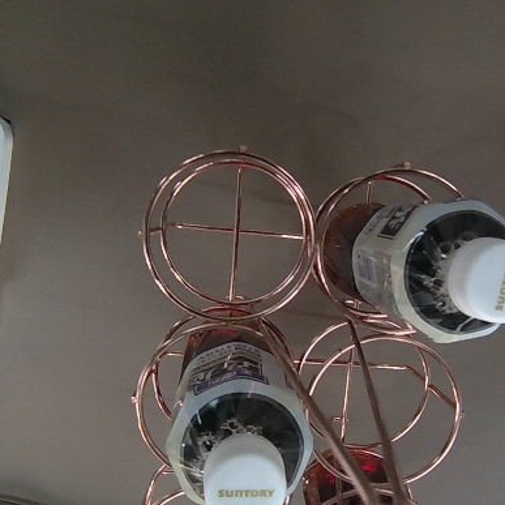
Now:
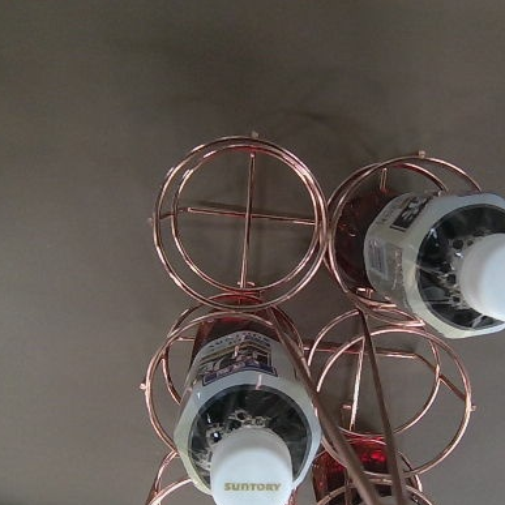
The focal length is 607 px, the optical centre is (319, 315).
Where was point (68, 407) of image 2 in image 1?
[96, 409]
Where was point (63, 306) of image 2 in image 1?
[102, 320]
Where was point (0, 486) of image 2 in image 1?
[28, 472]
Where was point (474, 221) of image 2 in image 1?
moved
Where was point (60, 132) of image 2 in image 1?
[116, 170]
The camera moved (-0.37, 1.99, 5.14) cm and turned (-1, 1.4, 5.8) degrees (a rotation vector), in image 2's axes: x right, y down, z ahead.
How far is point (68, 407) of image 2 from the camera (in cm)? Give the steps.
Match in image 1: (96, 409)
Lens distortion: small
Without the rotation = (96, 409) rotated by (1, -1.4, -5.8) degrees = (90, 422)
Disparity in x = 90 - 68 = 22 px
Pixels from centre = 90 - 319 = -229 px
Depth = (focal length * move right - pixels from centre * move ahead) / disparity = (607 * (-0.37) - (-229) * 5.14) / 22 = (-224.59 - (-1177.06)) / 22 = 952.47 / 22 = 43.3 cm
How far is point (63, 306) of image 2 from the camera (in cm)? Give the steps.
Match in image 1: (102, 320)
Lens distortion: small
Without the rotation = (102, 320) rotated by (1, -1.4, -5.8) degrees = (86, 332)
Disparity in y = 332 - 306 = 26 px
Pixels from centre = 332 - 315 = 17 px
Depth = (focal length * move down - pixels from centre * move ahead) / disparity = (607 * 1.99 - 17 * 5.14) / 26 = (1207.93 - 87.38) / 26 = 1120.55 / 26 = 43.1 cm
